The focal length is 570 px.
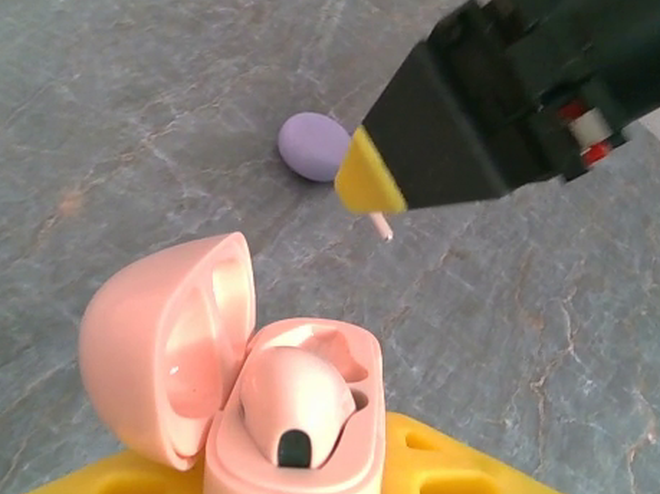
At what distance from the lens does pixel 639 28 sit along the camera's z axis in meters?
0.17

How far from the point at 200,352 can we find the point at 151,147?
265 millimetres

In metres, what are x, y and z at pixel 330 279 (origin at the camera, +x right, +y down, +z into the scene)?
(0.000, 0.018, 0.319)

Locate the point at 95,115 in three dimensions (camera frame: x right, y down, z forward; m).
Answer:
(-0.134, -0.075, 0.313)

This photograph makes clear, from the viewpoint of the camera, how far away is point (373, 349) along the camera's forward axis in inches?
3.49

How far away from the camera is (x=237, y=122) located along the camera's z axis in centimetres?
35.8

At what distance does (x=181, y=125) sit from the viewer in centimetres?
33.6

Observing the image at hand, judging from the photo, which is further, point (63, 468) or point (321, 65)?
point (321, 65)

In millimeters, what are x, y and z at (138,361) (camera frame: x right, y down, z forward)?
(-21, 13, 62)

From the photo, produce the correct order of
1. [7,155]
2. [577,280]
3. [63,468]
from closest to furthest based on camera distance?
[63,468] → [7,155] → [577,280]

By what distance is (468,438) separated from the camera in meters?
0.30

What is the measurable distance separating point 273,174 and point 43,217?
0.445 ft

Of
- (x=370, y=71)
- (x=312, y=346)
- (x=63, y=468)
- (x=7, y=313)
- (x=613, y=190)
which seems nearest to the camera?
(x=312, y=346)

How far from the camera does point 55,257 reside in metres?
0.26

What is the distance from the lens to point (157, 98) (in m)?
0.34

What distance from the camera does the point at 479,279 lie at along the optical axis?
14.55 inches

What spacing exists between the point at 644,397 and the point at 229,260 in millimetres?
367

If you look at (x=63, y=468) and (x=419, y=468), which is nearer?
(x=419, y=468)

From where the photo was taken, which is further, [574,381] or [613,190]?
[613,190]

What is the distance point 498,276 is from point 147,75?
26.0 cm

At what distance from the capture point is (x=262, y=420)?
0.06m

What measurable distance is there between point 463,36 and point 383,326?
0.17 m
